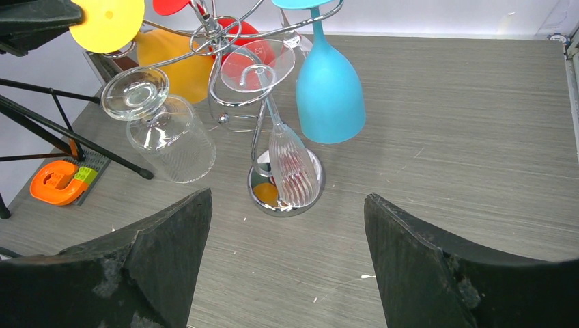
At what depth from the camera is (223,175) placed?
23.70 inches

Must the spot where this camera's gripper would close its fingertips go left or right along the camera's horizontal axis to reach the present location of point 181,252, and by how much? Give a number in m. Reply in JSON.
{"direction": "left", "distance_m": 0.038}

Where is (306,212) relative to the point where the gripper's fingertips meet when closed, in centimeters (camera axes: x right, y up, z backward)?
(3.1, -6.7, -37.7)

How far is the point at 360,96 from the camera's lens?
0.350 metres

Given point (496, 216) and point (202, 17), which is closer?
point (202, 17)

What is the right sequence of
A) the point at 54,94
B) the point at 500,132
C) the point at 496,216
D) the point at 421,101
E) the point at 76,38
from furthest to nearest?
the point at 54,94 → the point at 421,101 → the point at 500,132 → the point at 496,216 → the point at 76,38

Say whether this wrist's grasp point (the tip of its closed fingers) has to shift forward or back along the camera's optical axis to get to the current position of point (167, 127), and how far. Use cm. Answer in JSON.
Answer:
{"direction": "forward", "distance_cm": 11.4}

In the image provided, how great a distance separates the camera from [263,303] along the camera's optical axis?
46.4cm

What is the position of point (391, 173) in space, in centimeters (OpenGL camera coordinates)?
(18.0, -1.5, -53.0)

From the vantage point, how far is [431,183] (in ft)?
1.656

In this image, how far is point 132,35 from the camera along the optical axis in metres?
0.269

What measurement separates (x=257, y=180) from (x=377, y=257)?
0.450 metres

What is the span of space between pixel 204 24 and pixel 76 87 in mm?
772

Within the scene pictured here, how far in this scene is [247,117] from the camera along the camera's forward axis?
2.140 ft

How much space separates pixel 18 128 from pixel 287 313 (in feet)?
2.669

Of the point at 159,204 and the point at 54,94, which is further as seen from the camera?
the point at 54,94

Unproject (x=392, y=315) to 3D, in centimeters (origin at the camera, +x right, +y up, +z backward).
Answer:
(3.7, -5.5, -10.8)

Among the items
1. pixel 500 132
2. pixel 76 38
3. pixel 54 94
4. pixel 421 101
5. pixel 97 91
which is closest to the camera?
pixel 76 38

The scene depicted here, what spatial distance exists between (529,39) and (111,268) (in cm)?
82.0

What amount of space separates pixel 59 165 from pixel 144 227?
29.80 inches

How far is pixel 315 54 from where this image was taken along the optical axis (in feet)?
1.032

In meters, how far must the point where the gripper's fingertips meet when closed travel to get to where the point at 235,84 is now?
0.118

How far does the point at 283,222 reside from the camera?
1.723 feet

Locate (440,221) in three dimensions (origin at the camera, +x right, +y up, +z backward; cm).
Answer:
(23.9, -9.1, -47.0)

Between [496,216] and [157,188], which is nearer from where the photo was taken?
[496,216]

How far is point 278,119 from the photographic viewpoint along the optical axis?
0.933 feet

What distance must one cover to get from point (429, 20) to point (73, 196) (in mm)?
884
